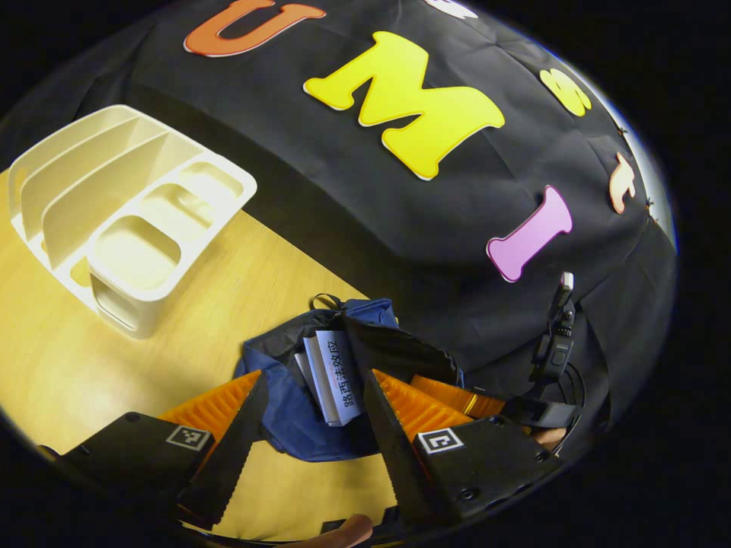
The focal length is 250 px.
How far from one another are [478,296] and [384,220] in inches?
12.37

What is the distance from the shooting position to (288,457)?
27.6cm

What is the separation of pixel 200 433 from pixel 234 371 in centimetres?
29.5

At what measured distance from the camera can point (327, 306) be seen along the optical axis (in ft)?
1.71

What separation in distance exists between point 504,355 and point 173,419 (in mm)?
781

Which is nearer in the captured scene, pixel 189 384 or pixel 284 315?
pixel 189 384

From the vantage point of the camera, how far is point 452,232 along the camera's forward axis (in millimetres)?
510

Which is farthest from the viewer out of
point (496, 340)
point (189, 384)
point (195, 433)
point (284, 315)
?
point (496, 340)

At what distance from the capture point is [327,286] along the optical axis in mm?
570

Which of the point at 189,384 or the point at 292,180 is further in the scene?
the point at 292,180

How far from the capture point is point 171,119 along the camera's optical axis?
1.111 ft

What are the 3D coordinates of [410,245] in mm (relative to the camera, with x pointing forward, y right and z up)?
(543, 103, 73)

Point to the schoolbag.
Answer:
[296, 403]

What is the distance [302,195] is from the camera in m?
0.54

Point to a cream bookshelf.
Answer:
(121, 221)

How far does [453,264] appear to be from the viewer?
54.4 centimetres

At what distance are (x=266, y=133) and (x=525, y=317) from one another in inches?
33.14

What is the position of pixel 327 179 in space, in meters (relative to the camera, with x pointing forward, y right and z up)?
(0.508, -0.081, 0.247)

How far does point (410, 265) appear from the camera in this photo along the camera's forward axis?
56.5cm
